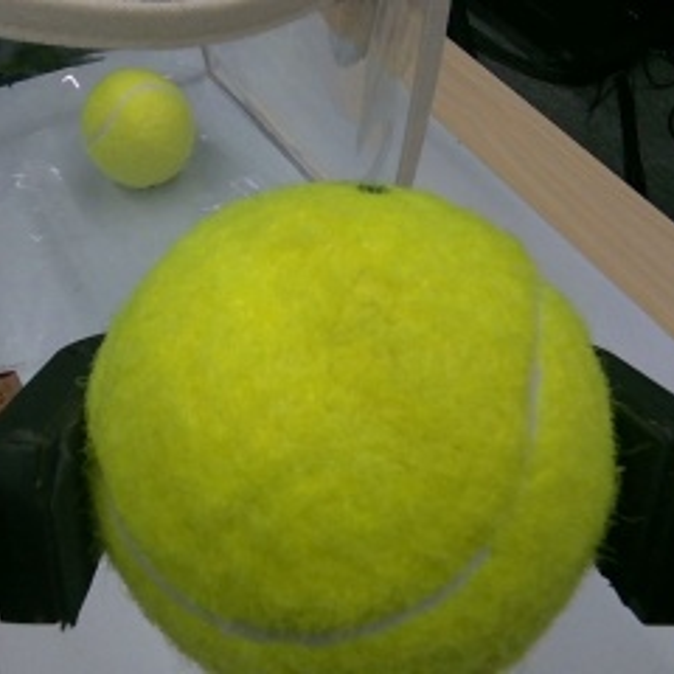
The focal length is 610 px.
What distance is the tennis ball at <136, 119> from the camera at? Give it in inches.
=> 13.2 in
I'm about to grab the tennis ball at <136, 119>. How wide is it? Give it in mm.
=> 63 mm
